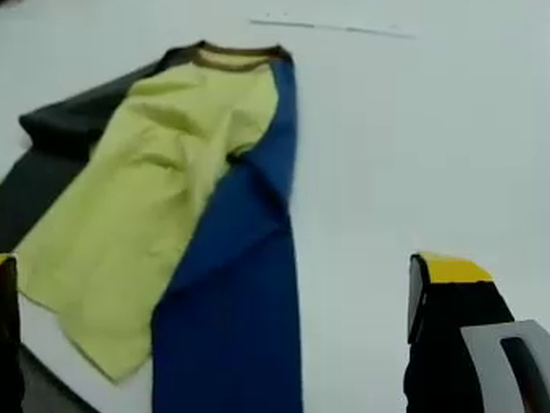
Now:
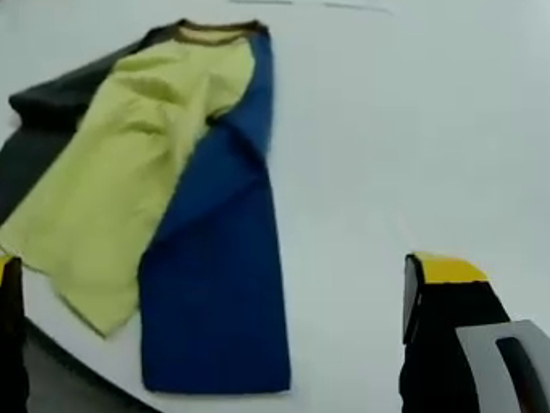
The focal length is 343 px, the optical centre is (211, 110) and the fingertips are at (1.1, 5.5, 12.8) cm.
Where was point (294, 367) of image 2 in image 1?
out of view
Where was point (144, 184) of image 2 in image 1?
[160, 224]
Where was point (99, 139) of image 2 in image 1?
[113, 169]
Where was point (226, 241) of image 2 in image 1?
[245, 291]
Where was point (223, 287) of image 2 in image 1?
[239, 340]
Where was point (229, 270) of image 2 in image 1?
[247, 322]
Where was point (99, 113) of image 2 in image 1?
[112, 142]
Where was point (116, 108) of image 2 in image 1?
[131, 138]
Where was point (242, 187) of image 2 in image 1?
[263, 235]
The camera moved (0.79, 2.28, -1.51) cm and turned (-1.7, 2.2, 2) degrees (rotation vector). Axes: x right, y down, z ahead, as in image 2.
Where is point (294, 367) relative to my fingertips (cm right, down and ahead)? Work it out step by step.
In image 1: out of view, so can't triangulate
Estimated depth ≈ 14.7 cm
Right of the camera ≈ 4.6 cm
Down from the camera ≈ 14.4 cm
Offset = (right, down, depth) - fingertips = (4.6, 14.4, 14.7) - (1.1, 5.5, 12.8) = (3.5, 8.9, 1.9) cm
Between the fingers? no
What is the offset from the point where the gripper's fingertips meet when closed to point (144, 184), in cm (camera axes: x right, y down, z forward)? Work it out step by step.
In image 1: (160, 224)
Lens distortion: too large to triangulate
Estimated depth ≈ 27.5 cm
Right of the camera ≈ -5.6 cm
Down from the camera ≈ 6.2 cm
Offset = (right, down, depth) - fingertips = (-5.6, 6.2, 27.5) - (1.1, 5.5, 12.8) = (-6.7, 0.7, 14.7) cm
Between the fingers? no
